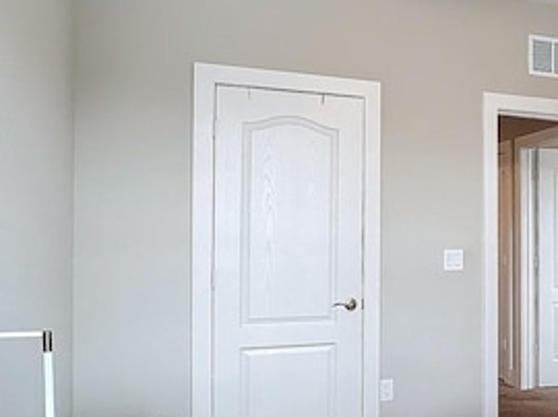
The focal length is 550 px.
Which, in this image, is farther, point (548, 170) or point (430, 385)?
point (548, 170)

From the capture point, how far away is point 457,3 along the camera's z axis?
9.99 feet

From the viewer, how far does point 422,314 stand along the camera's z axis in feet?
9.58

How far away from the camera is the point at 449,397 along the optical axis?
2899 millimetres

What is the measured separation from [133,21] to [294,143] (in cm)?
90

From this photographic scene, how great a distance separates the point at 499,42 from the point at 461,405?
7.00ft

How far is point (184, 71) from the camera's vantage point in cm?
285

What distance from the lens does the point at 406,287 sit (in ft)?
9.57

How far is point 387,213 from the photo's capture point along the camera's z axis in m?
2.92

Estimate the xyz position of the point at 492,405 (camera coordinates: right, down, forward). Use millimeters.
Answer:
(1248, 1157, 2919)

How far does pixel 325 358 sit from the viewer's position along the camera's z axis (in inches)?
112

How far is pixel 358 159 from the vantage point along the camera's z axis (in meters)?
2.91

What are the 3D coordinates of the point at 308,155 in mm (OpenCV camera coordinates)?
(187, -265, 2895)

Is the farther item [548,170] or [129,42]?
[548,170]

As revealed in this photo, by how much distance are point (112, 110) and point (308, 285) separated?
1.23 m

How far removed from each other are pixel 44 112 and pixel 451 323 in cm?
214

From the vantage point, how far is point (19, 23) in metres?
1.94

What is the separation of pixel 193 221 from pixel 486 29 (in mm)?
1956

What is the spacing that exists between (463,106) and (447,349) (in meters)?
1.40

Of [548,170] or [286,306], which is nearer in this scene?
[286,306]

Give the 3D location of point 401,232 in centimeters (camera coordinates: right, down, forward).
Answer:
(69, 13, 293)
